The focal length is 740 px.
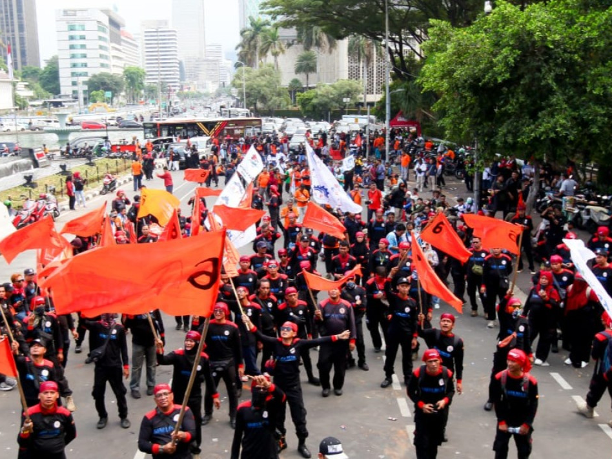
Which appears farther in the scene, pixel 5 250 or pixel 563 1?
pixel 563 1

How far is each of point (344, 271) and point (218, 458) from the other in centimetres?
528

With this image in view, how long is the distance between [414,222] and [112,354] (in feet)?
29.9

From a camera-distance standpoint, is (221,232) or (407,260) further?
(407,260)

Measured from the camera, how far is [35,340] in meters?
9.61

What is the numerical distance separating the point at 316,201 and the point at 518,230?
7.16 metres

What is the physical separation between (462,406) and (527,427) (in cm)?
240

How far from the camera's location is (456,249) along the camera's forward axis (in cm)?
1196

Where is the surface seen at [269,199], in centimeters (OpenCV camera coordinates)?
(-111, -90, 2244)

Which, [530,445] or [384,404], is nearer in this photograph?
[530,445]

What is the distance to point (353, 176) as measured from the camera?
2859 centimetres

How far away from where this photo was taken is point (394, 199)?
20.6 m

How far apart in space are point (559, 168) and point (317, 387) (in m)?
19.3

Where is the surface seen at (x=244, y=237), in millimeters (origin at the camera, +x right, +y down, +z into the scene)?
(-1248, 157, 14905)

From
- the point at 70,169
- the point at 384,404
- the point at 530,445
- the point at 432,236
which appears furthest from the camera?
the point at 70,169

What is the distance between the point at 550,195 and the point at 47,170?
2719cm

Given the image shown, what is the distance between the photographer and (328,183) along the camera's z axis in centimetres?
1676

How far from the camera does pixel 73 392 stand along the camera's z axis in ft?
33.8

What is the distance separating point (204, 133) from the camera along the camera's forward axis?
176 feet

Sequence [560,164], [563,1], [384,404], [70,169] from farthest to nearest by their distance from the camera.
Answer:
[70,169], [560,164], [563,1], [384,404]

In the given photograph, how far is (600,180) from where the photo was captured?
2341 cm

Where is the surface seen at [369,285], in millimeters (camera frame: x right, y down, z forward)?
(962, 851, 11225)

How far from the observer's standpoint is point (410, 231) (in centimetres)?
1388
